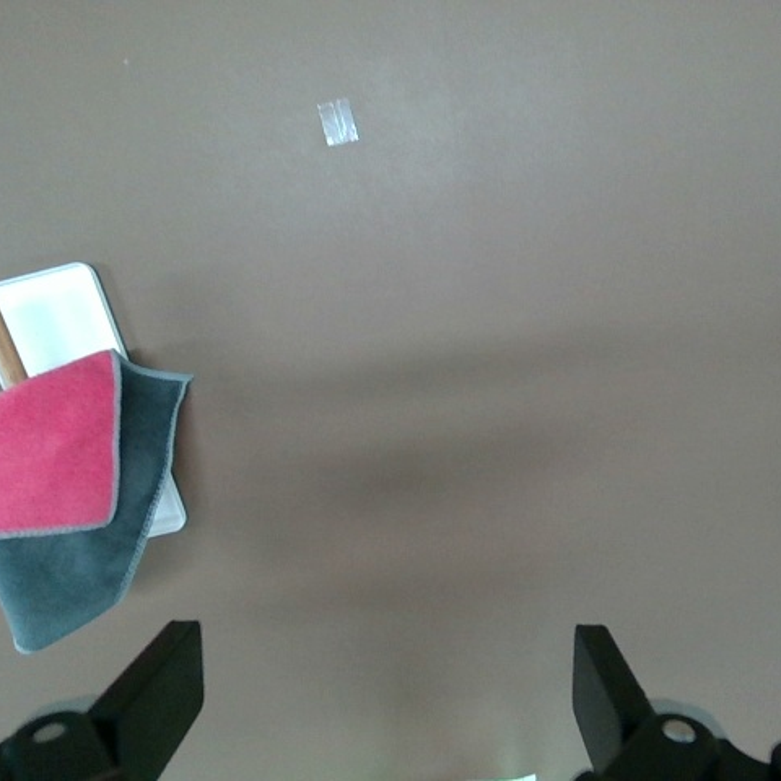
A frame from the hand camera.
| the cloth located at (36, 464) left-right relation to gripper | left |
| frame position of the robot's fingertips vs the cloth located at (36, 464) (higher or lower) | lower |
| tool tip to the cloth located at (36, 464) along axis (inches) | 10.7 |
